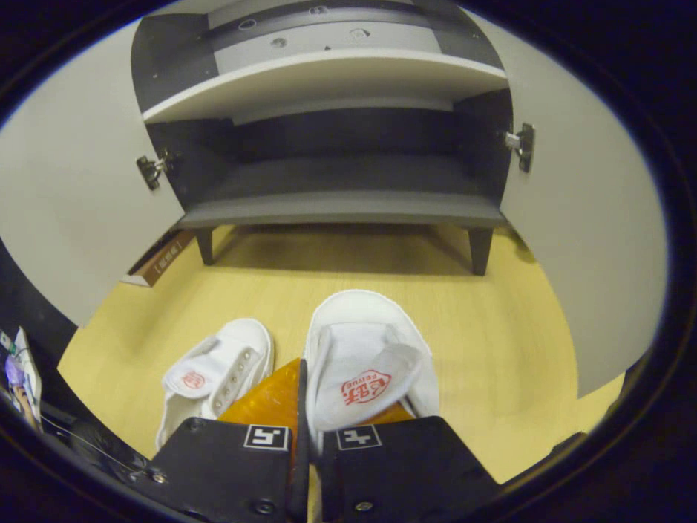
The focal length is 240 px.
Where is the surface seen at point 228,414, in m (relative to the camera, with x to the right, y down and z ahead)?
(-0.046, 0.072, 0.068)

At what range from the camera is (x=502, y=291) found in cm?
30.9

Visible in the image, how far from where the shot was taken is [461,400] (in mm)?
197

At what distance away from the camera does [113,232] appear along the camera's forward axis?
177 mm

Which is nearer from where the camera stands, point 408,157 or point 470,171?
point 470,171

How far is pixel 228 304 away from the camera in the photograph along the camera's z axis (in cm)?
32.2

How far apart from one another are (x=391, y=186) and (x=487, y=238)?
15.9 cm

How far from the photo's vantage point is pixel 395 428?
0.06m

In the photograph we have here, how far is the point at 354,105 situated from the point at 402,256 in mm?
392

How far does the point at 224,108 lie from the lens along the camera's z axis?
294 millimetres

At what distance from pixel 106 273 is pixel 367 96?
0.57 meters

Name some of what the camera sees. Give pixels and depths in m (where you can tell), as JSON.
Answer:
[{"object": "open cabinet", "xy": [346, 212], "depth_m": 0.269}, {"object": "white shoe", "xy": [364, 345]}, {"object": "book", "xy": [161, 257], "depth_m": 0.382}]

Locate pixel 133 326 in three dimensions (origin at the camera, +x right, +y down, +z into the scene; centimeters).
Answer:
(-38.0, 13.2, 27.7)

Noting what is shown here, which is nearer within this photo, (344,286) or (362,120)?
(344,286)

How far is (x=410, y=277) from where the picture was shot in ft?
1.13

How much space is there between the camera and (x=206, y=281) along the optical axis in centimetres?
36.3

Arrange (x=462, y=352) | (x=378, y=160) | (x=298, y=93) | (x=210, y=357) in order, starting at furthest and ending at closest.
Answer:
(x=378, y=160)
(x=298, y=93)
(x=462, y=352)
(x=210, y=357)

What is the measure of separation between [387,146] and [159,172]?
0.46m
